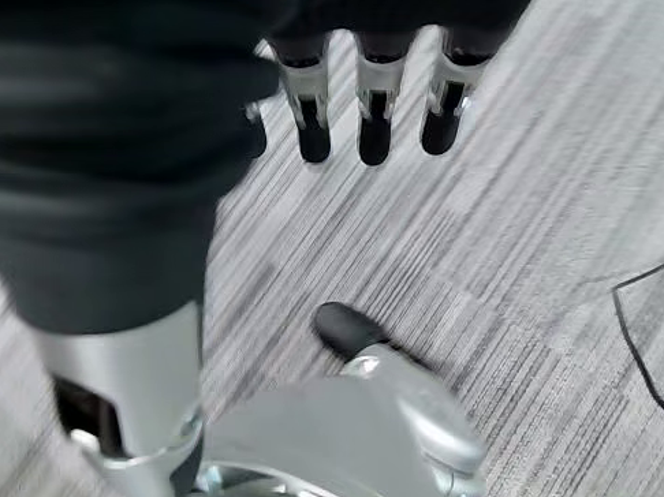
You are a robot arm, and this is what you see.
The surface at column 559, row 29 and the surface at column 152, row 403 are 78 cm apart.
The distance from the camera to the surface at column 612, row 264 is 57 cm.
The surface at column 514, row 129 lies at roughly 62 cm from the camera.
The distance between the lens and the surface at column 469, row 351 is 57 cm.
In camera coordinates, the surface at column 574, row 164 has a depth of 60 cm.
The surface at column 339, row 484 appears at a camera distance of 19 cm.
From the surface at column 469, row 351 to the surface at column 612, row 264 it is 23 cm.
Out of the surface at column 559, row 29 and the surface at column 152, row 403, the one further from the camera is the surface at column 559, row 29.
